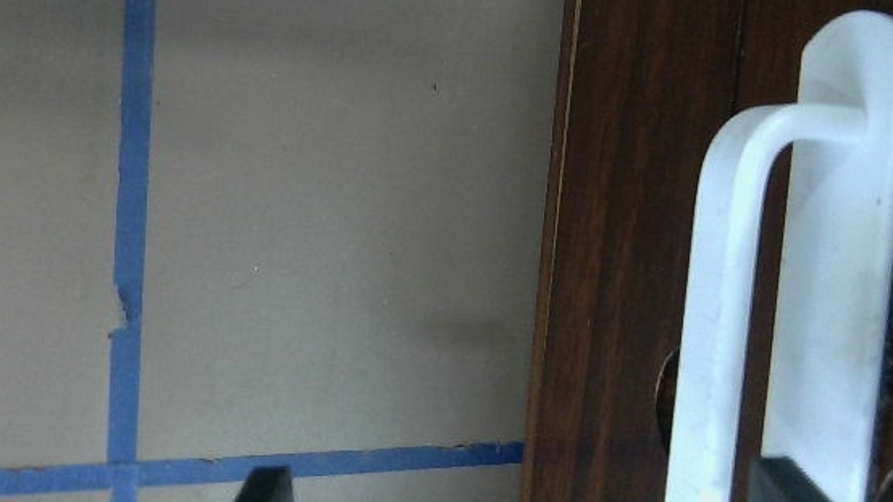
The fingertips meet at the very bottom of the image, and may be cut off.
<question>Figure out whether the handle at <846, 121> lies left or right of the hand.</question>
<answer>right</answer>
